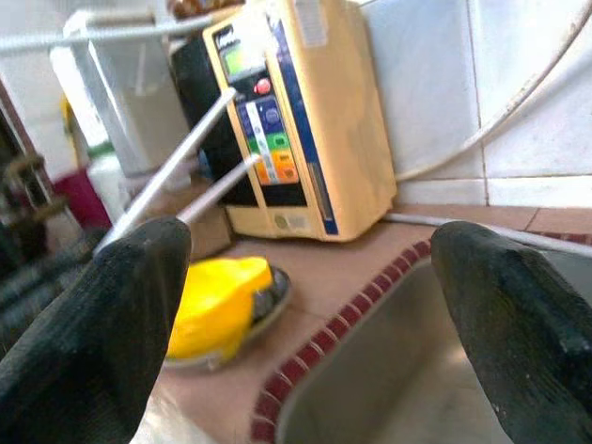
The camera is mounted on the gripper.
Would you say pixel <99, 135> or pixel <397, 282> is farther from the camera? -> I'd go with pixel <99, 135>.
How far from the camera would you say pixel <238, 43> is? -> I'd say 40.4 centimeters.
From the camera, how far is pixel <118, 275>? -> 6.6 centimeters from the camera.
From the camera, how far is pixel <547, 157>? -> Looks like 39.9 centimeters.
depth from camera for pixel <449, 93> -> 44.0 centimeters.
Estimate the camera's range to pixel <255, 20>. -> About 37.8 centimeters from the camera.
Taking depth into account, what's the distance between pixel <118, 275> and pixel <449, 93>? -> The distance is about 45.9 centimeters.
